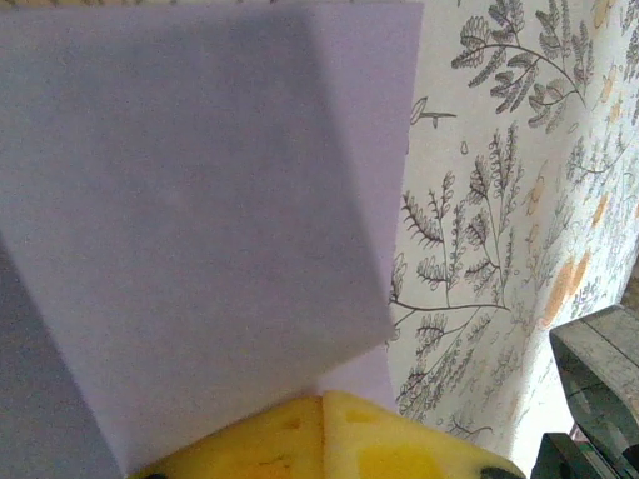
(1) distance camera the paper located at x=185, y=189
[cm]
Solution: I'd say 5.5 cm.
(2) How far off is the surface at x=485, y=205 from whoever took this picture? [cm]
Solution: 13.4 cm.
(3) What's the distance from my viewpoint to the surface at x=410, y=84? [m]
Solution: It's roughly 0.084 m from the lens.
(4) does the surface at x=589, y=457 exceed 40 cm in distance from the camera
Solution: no
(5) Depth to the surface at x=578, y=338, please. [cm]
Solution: I'd say 13.8 cm.
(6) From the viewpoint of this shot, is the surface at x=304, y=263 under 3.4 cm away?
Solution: no
